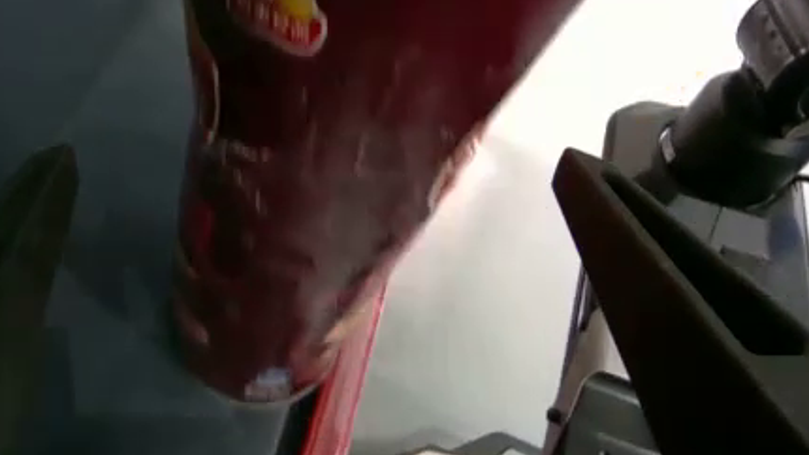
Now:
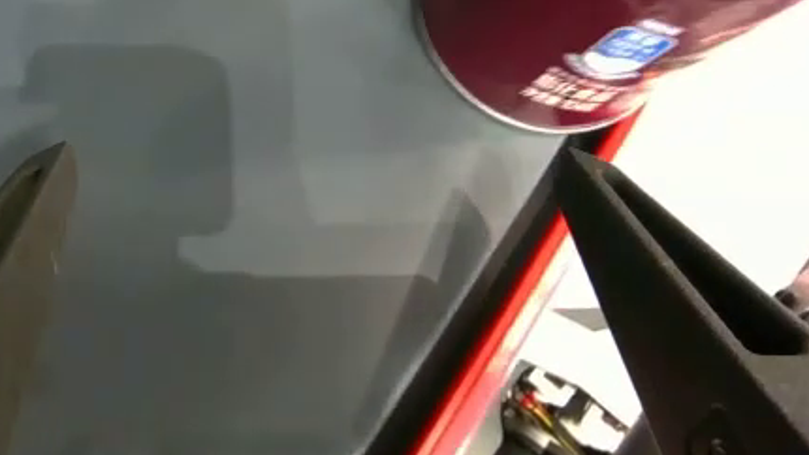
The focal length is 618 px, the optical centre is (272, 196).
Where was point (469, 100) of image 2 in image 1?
[220, 397]
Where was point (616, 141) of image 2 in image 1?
[325, 391]
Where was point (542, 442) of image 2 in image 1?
out of view
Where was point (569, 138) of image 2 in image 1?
[294, 399]
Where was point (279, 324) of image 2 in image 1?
out of view
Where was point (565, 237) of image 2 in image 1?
out of view
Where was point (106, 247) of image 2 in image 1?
out of view
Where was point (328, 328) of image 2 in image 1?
out of view
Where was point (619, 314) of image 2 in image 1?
on the gripper
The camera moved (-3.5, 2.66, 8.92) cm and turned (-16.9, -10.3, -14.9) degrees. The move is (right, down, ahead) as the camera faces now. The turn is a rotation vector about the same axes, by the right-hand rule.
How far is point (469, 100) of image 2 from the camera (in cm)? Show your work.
Match in image 1: (220, 397)
Lens distortion: small
Without the rotation = (220, 397) rotated by (16.9, 10.3, 14.9) degrees = (306, 204)
Disparity in x = 306 - 469 = -163 px
Pixels from centre = 306 - 272 = 34 px
Depth = (focal length × move right - pixels from centre × move ahead) / disparity = (618 × (-3.5) - 34 × 8.92) / (-163) = (-2163 - 303.28) / (-163) = -2466.28 / (-163) = 15.1 cm
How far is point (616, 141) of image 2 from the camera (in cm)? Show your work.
Match in image 1: (325, 391)
Lens distortion: small
Without the rotation = (325, 391) rotated by (16.9, 10.3, 14.9) degrees = (406, 228)
Disparity in x = 406 - 616 = -210 px
Pixels from centre = 406 - 272 = 134 px
Depth = (focal length × move right - pixels from centre × move ahead) / disparity = (618 × (-3.5) - 134 × 8.92) / (-210) = (-2163 - 1195.28) / (-210) = -3358.28 / (-210) = 16.0 cm
